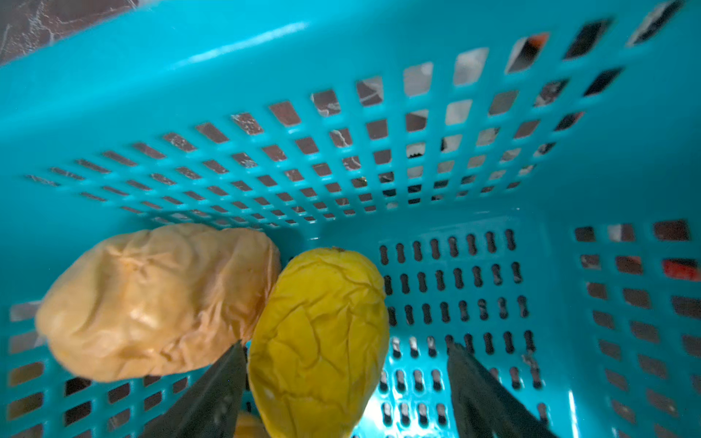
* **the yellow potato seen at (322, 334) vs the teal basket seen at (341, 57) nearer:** teal basket
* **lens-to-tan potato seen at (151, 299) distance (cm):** 8
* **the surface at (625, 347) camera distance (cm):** 9
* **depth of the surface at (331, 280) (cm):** 10
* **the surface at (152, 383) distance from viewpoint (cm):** 13
